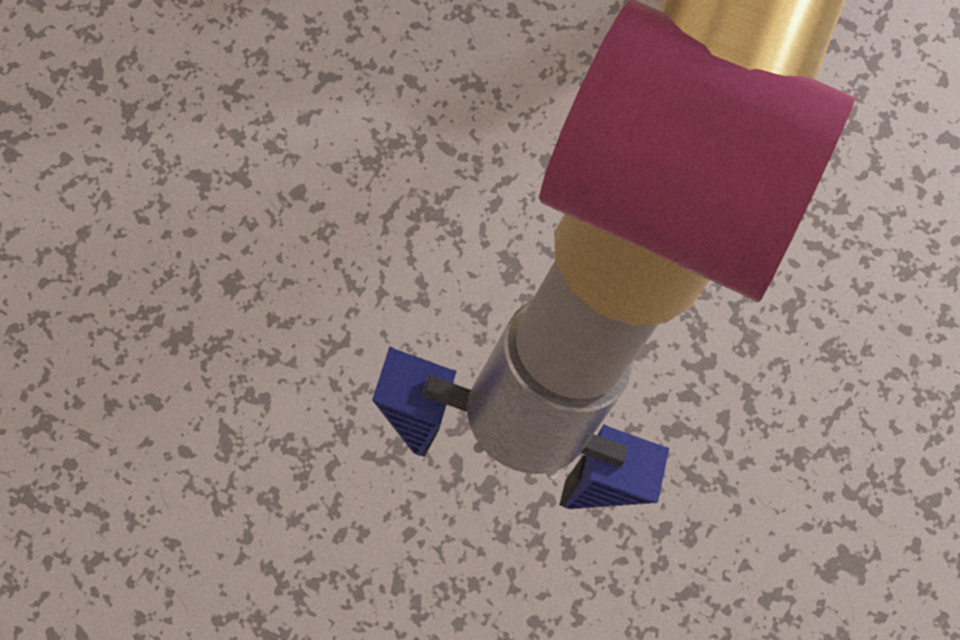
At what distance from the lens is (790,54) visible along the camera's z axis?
0.64 meters

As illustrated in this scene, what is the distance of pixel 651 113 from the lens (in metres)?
0.62

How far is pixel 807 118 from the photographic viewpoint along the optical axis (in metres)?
0.62

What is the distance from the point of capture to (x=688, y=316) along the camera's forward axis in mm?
1268

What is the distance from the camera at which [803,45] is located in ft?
2.10

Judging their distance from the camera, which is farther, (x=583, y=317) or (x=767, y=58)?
(x=583, y=317)

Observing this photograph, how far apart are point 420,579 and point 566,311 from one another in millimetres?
540

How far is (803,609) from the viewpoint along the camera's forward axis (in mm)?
1221

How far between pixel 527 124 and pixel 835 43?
22.5cm

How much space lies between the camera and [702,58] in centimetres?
62.8

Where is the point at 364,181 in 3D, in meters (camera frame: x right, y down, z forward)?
(-0.079, -0.095, 1.290)

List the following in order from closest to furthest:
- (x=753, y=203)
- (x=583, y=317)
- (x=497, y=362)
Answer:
(x=753, y=203) < (x=583, y=317) < (x=497, y=362)

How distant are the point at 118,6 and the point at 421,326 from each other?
31.6cm

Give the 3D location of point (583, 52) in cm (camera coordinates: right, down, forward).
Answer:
(7.2, -18.7, 131.3)

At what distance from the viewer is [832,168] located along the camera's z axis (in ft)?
4.24

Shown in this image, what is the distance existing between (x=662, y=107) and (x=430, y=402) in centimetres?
24.1

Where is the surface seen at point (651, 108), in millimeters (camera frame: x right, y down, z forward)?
(57, -70, 618)

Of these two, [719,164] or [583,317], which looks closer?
[719,164]

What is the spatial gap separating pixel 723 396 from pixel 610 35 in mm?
656

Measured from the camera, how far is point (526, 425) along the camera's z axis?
775 millimetres

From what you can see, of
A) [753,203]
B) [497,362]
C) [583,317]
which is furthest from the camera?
[497,362]

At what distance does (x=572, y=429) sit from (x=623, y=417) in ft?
1.58
